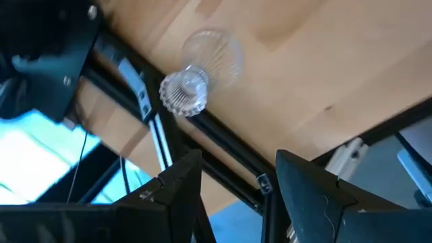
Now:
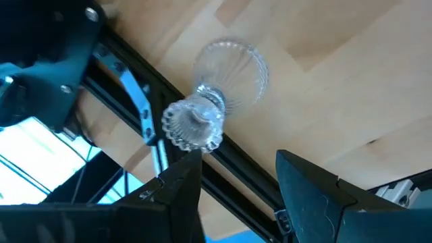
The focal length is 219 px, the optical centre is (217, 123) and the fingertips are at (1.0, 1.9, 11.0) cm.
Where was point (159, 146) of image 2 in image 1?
[156, 119]
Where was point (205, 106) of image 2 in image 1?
[193, 79]
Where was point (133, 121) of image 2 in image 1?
[130, 107]
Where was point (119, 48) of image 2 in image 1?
[115, 41]
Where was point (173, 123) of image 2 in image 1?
[168, 92]
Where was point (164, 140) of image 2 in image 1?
[160, 114]
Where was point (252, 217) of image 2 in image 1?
[238, 186]
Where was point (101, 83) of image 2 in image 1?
[100, 73]
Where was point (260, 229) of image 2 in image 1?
[245, 196]
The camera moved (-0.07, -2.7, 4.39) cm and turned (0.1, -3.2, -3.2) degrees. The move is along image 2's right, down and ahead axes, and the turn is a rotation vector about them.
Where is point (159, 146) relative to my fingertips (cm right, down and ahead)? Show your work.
In image 1: (156, 119)
Lens distortion: small
Corrected for the turn = (156, 119) rotated by (-0.1, 3.2, 3.2) degrees = (169, 116)
Parallax in y = 116 - 146 = -30 px
Pixels from centre = 116 - 123 = -7 px
Depth = (focal length * move down - pixels from centre * move ahead) / parallax = (219 * (-2.7) - (-7) * 4.39) / (-30) = (-591.3 - (-30.73)) / (-30) = -560.57 / (-30) = 18.7 cm
Right of the camera = (x - centre x) * depth / focal length = (159 - 217) * 18.7 / 219 = -5.0 cm
Down from the camera = (y - centre y) * depth / focal length = (146 - 123) * 18.7 / 219 = 2.0 cm
From the fingertips = (right, down, depth) - fingertips = (-5.0, 2.0, 18.7) - (1.0, 1.9, 11.0) = (-6.0, 0.1, 7.7) cm
Is that point where the fingertips would close? no
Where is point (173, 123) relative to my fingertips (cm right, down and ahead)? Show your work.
In image 1: (168, 92)
Lens distortion: small
Corrected for the turn = (168, 92) rotated by (-0.1, 3.2, 3.2) degrees = (182, 90)
Parallax in y = 90 - 123 = -33 px
Pixels from centre = 90 - 123 = -33 px
Depth = (focal length * move down - pixels from centre * move ahead) / parallax = (219 * (-2.7) - (-33) * 4.39) / (-33) = (-591.3 - (-144.87)) / (-33) = -446.43 / (-33) = 13.5 cm
Right of the camera = (x - centre x) * depth / focal length = (173 - 217) * 13.5 / 219 = -2.7 cm
Down from the camera = (y - centre y) * depth / focal length = (123 - 123) * 13.5 / 219 = 0.0 cm
From the fingertips = (right, down, depth) - fingertips = (-2.7, 0.0, 13.5) - (1.0, 1.9, 11.0) = (-3.7, -1.9, 2.5) cm
Is that point where the fingertips would close? no
